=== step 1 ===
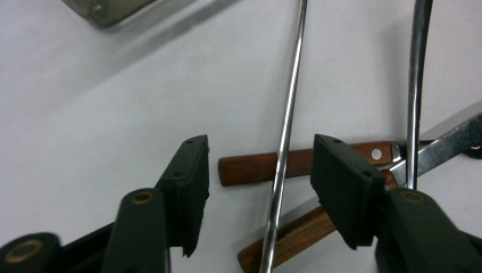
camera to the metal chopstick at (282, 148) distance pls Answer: 14.1 centimetres.
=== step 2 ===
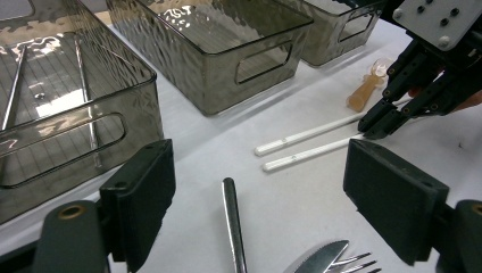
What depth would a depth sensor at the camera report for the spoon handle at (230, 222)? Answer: 17.9 centimetres.
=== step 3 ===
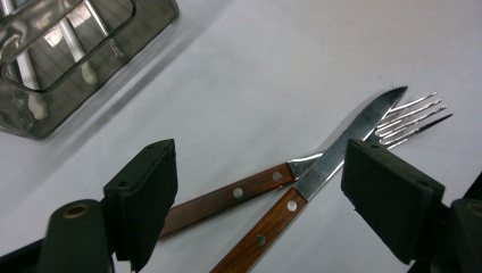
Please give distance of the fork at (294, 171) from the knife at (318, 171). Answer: 1.5 centimetres.
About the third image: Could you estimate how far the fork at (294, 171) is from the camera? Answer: 16.2 centimetres.
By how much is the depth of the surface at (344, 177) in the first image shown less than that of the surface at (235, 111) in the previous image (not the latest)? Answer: 20.1 centimetres.
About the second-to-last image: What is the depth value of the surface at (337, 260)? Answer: 18.4 centimetres.
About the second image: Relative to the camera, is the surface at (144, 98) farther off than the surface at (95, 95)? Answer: No.
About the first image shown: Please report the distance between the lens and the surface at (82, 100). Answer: 14.1 centimetres.
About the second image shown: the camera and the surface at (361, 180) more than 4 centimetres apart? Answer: Yes.
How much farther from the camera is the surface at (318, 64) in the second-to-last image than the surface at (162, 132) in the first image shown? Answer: 21.3 centimetres.
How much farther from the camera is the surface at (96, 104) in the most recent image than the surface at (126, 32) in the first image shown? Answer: 4.2 centimetres.
